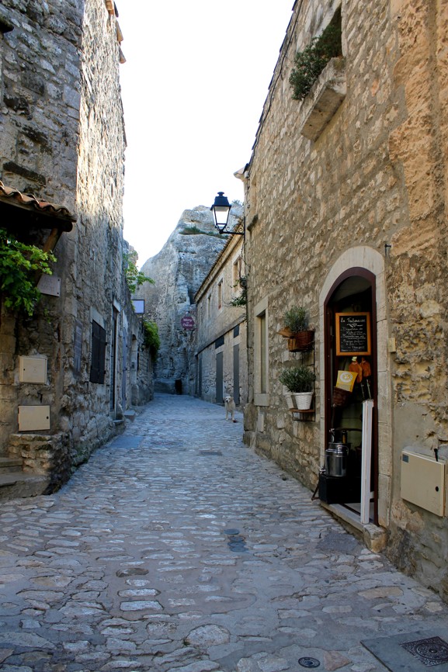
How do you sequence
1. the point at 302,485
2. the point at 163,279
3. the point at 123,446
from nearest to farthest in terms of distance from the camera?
1. the point at 302,485
2. the point at 123,446
3. the point at 163,279

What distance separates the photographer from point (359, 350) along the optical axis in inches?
175

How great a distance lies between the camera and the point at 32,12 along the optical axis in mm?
5715

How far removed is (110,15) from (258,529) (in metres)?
8.46

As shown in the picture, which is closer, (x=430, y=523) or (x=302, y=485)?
(x=430, y=523)

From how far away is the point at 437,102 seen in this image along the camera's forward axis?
2.97m

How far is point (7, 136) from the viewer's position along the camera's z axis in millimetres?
5383

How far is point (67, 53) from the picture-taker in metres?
6.00

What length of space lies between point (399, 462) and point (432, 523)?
19.0 inches

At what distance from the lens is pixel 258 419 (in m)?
8.38

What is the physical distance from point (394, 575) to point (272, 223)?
546 cm

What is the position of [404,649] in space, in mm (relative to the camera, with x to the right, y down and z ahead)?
(813, 1417, 2229)

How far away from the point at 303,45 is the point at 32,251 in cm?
400

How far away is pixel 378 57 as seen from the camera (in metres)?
3.76

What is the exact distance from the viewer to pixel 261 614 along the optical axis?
2.59 m

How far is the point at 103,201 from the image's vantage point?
831cm

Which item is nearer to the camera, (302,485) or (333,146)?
(333,146)

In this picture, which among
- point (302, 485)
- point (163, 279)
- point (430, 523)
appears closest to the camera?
point (430, 523)

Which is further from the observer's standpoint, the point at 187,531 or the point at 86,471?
the point at 86,471

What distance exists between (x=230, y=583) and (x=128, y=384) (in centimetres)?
1219

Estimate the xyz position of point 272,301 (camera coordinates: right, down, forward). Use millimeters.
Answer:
(730, -524, 7488)

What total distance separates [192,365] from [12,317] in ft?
84.6

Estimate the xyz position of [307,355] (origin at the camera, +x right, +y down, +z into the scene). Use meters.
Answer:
(0.95, 0.22, 5.67)
